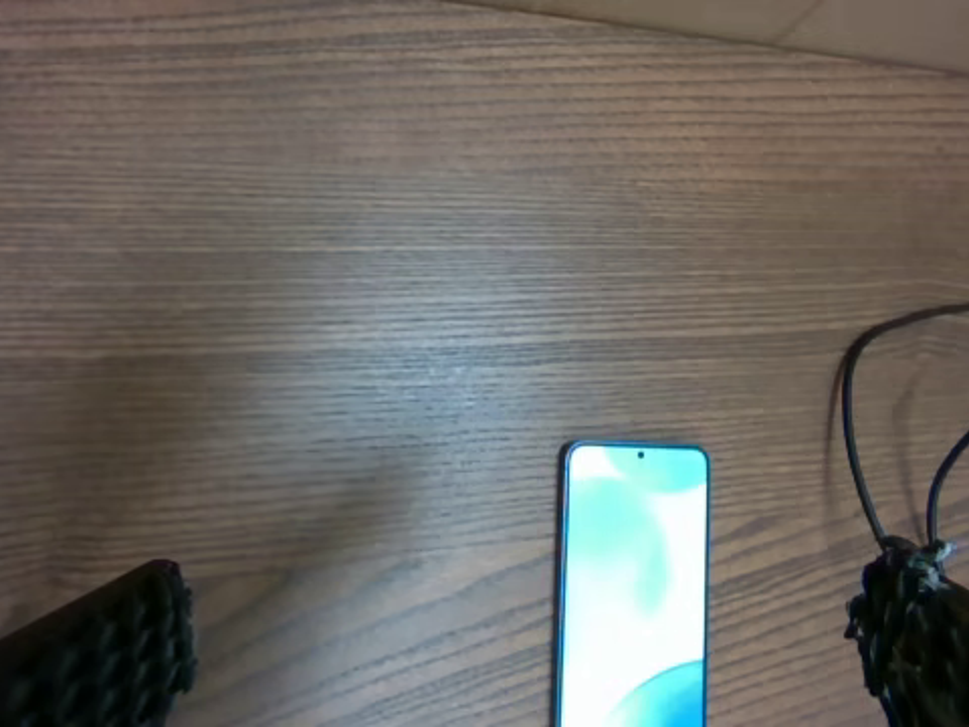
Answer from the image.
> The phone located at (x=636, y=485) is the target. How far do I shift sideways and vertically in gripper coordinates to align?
61mm right; 114mm down
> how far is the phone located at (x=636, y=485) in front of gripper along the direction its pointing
181mm
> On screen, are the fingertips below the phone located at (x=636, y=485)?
yes
